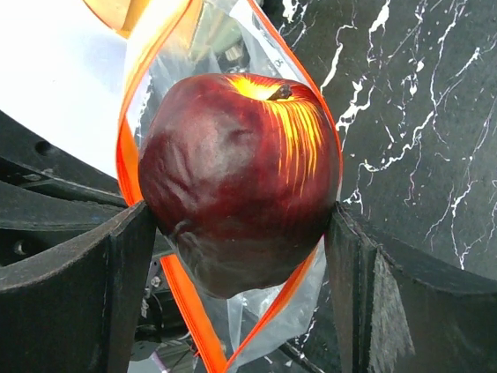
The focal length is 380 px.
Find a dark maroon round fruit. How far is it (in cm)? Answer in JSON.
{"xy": [239, 177], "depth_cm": 11.1}
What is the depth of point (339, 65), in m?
0.398
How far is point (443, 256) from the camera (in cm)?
31.0
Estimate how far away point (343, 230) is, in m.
0.115
